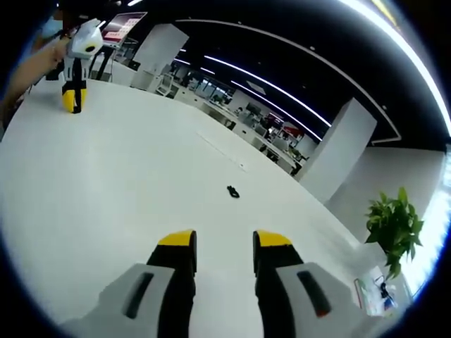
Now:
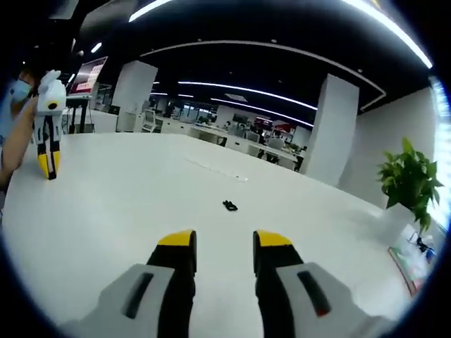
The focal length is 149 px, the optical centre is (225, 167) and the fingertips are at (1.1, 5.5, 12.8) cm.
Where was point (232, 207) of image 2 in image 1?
[235, 194]
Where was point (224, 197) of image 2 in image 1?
[228, 182]
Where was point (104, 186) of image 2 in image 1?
[116, 142]
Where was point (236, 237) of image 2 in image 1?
[236, 228]
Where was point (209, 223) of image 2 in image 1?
[211, 210]
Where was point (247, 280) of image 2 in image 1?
[246, 279]
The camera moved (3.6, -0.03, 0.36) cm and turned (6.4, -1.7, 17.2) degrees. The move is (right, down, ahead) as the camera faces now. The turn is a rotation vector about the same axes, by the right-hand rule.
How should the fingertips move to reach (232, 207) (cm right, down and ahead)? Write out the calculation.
In image 1: (235, 194)
Lens distortion: small
With the camera's turn undone = (235, 194) rotated by (-6.4, 1.7, -17.2) degrees = (250, 206)
Disparity in x = 250 − 232 = 18 px
Pixels from centre = 250 − 225 = 25 px
Depth = (focal length × move right − pixels from centre × move ahead) / disparity = (149 × 3.6 − 25 × 0.36) / 18 = (536.4 − 9) / 18 = 527.4 / 18 = 29.3 cm
Right of the camera ≈ 1.6 cm
Down from the camera ≈ 8.0 cm
From the fingertips = (right, down, depth) − fingertips = (1.6, 8.0, 29.3) − (1.1, 5.5, 12.8) = (0.5, 2.5, 16.5) cm
Between the fingers? no
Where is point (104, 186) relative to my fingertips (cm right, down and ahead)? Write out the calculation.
In image 1: (116, 142)
Lens distortion: too large to triangulate
Estimated depth ≈ 21.3 cm
Right of the camera ≈ -22.9 cm
Down from the camera ≈ 3.5 cm
From the fingertips = (right, down, depth) − fingertips = (-22.9, 3.5, 21.3) − (1.1, 5.5, 12.8) = (-24.0, -2.0, 8.5) cm
Between the fingers? no
